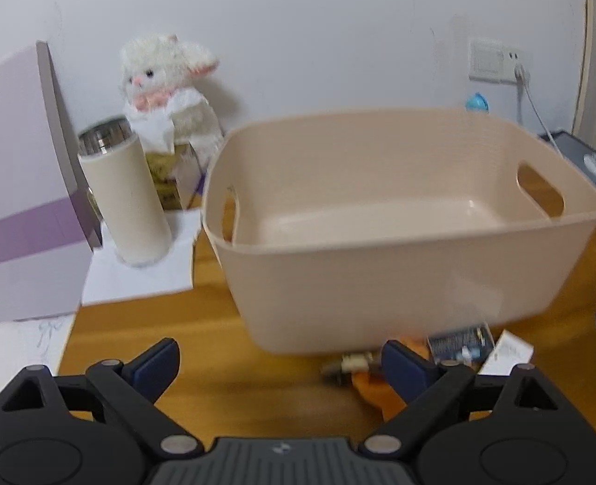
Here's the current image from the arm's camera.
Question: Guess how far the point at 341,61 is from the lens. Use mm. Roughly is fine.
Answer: 562 mm

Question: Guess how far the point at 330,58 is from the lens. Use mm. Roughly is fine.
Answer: 556 mm

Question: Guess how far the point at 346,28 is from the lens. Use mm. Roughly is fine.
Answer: 524 mm

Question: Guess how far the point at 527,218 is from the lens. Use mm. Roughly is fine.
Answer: 301 mm

